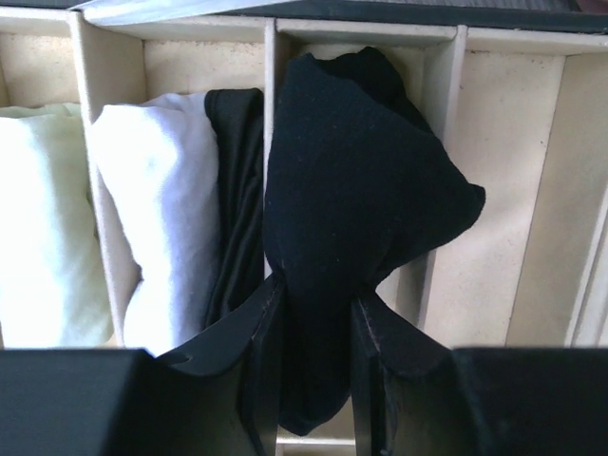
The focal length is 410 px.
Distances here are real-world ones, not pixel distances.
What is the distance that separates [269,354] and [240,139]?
87 mm

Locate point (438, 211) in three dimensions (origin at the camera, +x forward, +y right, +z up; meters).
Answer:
(0.115, 0.038, 0.005)

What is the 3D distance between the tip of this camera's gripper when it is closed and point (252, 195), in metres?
0.039

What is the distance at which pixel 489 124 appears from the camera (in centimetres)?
17.1

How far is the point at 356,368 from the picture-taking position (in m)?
0.099

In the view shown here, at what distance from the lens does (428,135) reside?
113 millimetres

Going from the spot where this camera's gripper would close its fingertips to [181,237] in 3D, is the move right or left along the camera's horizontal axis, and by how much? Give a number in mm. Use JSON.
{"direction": "left", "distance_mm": 44}

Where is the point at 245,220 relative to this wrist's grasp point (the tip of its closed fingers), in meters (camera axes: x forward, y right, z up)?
(0.001, -0.025, 0.022)

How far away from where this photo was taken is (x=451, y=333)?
0.205 metres

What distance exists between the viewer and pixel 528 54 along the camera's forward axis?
16.1 centimetres

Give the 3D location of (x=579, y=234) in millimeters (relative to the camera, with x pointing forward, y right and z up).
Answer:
(150, 104, -2)

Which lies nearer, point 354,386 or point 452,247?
point 354,386

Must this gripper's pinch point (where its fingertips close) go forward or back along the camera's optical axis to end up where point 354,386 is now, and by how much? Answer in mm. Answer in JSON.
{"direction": "back", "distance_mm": 40}

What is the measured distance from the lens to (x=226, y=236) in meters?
0.157

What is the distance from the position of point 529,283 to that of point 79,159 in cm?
19.6

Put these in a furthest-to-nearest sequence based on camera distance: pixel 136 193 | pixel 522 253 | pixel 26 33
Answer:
pixel 522 253, pixel 26 33, pixel 136 193

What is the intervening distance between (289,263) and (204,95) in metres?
0.084

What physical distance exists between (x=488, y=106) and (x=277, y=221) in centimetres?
11.0

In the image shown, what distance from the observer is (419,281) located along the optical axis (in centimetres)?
15.7

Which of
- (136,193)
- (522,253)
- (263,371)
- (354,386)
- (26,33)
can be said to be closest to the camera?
(263,371)

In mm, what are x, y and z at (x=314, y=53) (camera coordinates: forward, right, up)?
(154, 4, 65)

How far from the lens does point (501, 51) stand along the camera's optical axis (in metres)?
0.157

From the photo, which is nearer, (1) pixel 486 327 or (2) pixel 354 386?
(2) pixel 354 386

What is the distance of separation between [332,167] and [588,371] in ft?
0.287

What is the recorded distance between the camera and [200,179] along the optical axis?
0.467 feet

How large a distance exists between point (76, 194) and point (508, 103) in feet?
0.572

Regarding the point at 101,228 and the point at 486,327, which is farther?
the point at 486,327
